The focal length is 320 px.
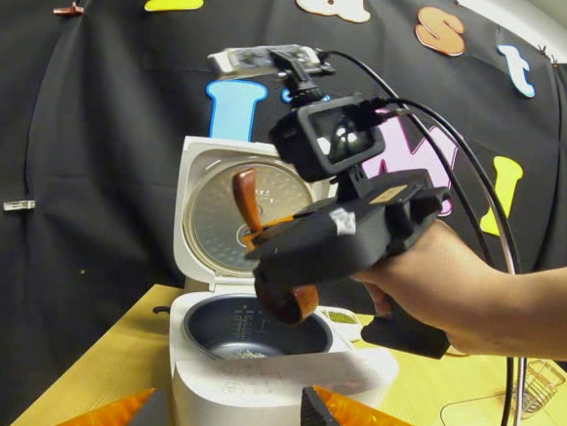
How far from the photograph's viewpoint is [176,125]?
2.574 ft

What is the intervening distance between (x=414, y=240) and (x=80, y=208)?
0.883m

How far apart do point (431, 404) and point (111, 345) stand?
1.983ft

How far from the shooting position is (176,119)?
78.3 centimetres

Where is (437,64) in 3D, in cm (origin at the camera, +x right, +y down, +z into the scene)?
(52.0, -55.5, 81.7)

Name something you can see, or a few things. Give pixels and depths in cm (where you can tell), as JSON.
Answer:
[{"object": "wire basket", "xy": [537, 386]}, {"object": "little rice", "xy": [244, 353]}, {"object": "wooden spoon", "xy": [246, 197]}, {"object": "small compartment tray", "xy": [344, 318], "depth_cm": 74.9}, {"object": "white rice cooker", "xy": [244, 401], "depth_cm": 20.4}]

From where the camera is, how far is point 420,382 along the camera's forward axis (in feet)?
1.606

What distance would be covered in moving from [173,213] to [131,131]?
11.51 inches

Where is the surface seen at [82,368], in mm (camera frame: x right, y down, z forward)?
(-311, 275, 357)

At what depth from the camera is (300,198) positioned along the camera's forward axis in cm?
47.6

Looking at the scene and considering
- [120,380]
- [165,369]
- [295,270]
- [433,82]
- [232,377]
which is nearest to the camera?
[295,270]

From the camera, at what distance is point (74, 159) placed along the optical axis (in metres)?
0.740

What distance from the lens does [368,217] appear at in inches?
6.67

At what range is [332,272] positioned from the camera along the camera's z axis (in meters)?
0.162

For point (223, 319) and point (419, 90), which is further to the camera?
point (419, 90)

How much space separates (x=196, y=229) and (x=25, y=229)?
2.175 ft

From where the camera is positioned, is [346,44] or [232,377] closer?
[232,377]

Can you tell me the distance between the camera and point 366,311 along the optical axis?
0.897m
